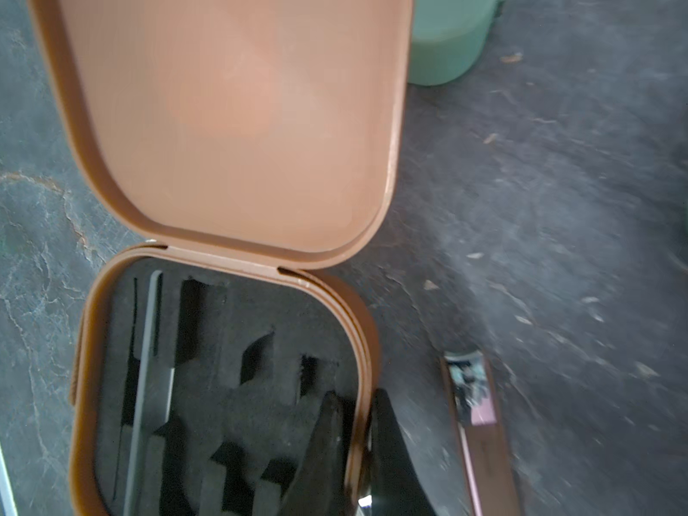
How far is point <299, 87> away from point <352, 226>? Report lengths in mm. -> around 40 mm
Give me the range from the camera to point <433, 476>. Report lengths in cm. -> around 13 cm
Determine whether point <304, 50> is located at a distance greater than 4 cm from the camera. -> yes
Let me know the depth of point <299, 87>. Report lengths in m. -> around 0.08 m
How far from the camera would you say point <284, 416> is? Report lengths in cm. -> around 10 cm
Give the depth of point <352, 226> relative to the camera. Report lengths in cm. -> around 9 cm
